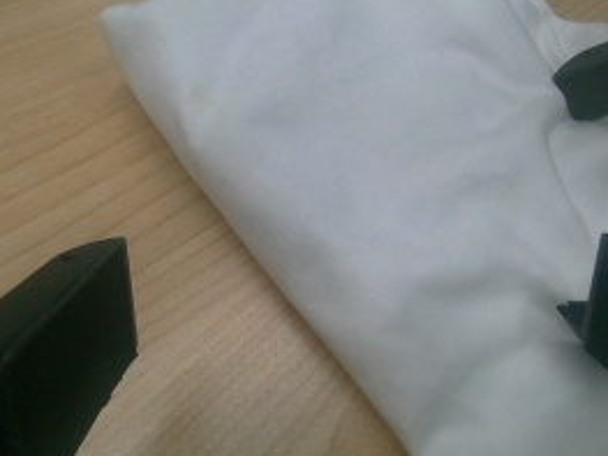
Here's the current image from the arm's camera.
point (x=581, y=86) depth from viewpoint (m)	0.17
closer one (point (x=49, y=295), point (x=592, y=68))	point (x=49, y=295)
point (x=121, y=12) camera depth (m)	0.15
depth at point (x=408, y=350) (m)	0.11
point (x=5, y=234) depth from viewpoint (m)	0.14
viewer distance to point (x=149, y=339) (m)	0.13
